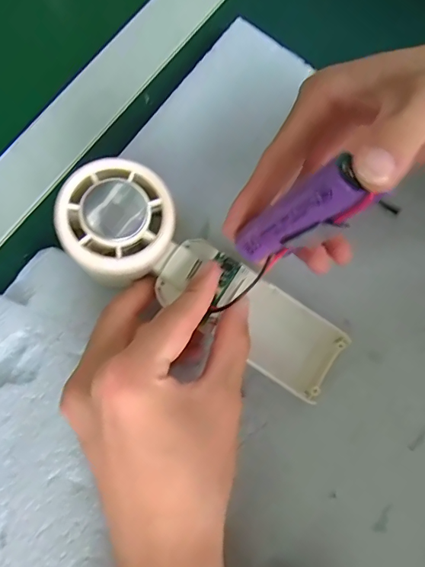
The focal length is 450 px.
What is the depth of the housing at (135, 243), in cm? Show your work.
Opposite edges: (67, 178), (319, 391)
Real span ≈ 17.1 cm
Apparent span = √((319 − 67)² + (391 − 178)²) = 330 px
Distance from the camera = focal length × real span ÷ apparent span = 450 × 17.1 ÷ 330 = 23.3 cm
